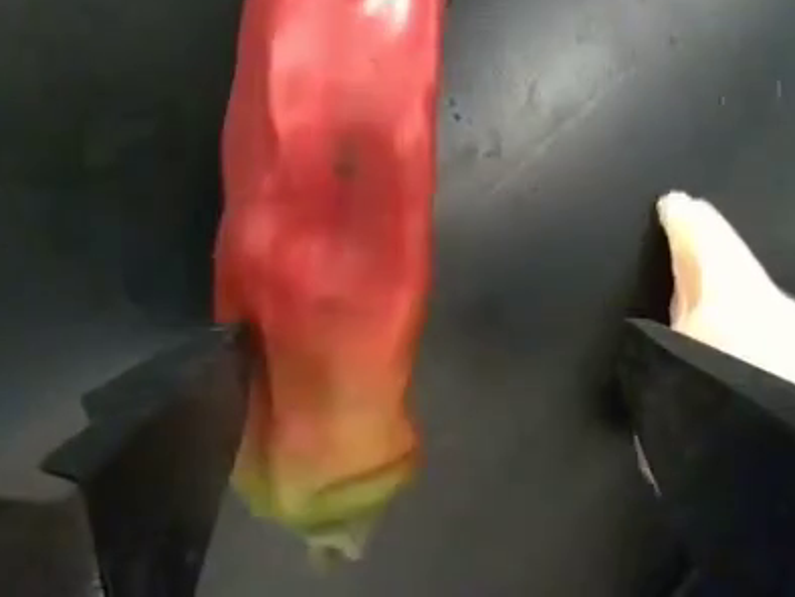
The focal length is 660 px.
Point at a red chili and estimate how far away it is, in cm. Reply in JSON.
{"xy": [331, 109], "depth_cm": 9.1}
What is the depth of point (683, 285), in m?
0.129
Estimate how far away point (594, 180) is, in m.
0.134
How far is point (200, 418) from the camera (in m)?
0.083
